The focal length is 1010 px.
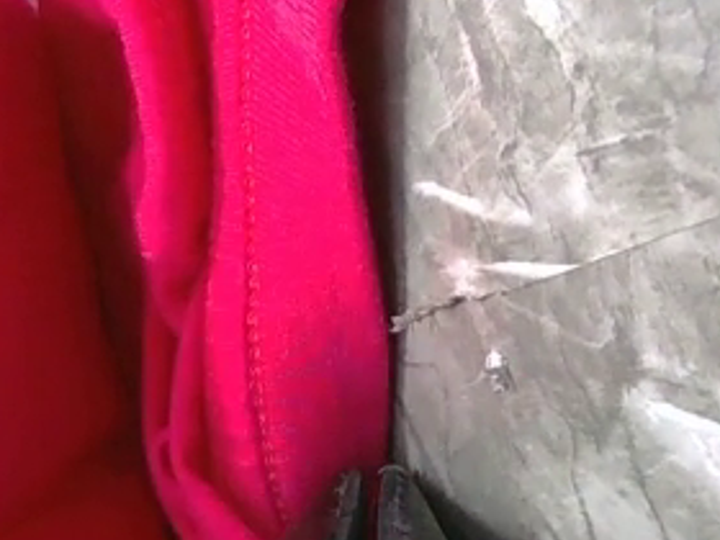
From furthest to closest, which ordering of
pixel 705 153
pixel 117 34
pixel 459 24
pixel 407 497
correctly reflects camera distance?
1. pixel 117 34
2. pixel 407 497
3. pixel 459 24
4. pixel 705 153

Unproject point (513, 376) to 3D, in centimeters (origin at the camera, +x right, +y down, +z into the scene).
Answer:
(1.7, 1.2, 10.8)

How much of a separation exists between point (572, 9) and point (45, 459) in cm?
11.8

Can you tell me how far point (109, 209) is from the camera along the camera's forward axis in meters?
0.173

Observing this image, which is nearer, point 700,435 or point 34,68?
point 700,435

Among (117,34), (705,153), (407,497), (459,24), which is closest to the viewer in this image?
(705,153)

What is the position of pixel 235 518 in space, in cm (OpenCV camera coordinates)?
(-1.9, 3.7, 15.1)

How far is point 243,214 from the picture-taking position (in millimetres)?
133

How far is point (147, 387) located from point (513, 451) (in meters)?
0.074

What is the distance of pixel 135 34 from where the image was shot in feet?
0.455

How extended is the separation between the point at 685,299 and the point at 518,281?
2.6 centimetres

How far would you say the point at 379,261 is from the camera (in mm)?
135

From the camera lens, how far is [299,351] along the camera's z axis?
0.135m

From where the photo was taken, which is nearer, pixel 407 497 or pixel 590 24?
pixel 590 24

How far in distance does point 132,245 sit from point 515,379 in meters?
0.082

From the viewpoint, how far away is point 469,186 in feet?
0.352

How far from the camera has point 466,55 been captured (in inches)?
3.96

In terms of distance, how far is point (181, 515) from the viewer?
0.162 m

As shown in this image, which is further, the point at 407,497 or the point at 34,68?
the point at 34,68

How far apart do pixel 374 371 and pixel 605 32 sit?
0.066 m

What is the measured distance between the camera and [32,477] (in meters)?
0.162

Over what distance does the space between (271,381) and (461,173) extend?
1.77 inches

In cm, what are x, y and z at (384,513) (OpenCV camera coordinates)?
(0.3, 3.2, 12.9)
